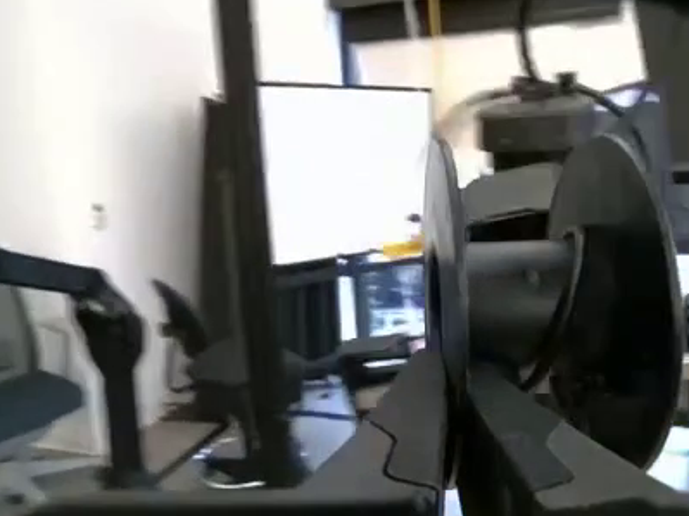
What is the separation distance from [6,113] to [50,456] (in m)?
1.52

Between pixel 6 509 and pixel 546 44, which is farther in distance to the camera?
pixel 546 44

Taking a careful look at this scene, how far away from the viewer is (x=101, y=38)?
8.929 ft

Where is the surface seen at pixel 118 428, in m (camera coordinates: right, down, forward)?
(-0.315, 0.240, 0.800)

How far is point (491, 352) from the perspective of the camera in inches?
5.16

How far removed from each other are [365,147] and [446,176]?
2.92 meters

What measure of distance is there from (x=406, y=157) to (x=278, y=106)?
771 mm

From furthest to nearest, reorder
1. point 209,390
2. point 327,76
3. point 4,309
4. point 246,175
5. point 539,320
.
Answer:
point 327,76 > point 4,309 > point 209,390 > point 246,175 > point 539,320

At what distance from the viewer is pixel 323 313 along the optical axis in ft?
10.39

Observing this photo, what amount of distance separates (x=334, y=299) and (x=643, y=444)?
3.12 meters

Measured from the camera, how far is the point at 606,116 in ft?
0.85

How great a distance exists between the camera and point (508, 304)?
0.13 meters

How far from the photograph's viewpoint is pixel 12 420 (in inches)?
87.69

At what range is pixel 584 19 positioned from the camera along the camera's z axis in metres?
2.92

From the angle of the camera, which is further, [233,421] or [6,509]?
[233,421]

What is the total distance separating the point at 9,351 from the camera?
8.126ft

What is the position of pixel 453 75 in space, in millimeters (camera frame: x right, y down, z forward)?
(634, -1054, 3209)

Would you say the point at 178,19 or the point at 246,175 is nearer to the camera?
the point at 246,175

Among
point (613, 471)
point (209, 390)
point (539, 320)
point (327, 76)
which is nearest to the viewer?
point (613, 471)

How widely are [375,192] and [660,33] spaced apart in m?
1.66

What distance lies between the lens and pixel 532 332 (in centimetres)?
13.0

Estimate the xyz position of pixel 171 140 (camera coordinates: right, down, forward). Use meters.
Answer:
(-0.897, -0.614, 3.036)

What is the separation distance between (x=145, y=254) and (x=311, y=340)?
0.97 m
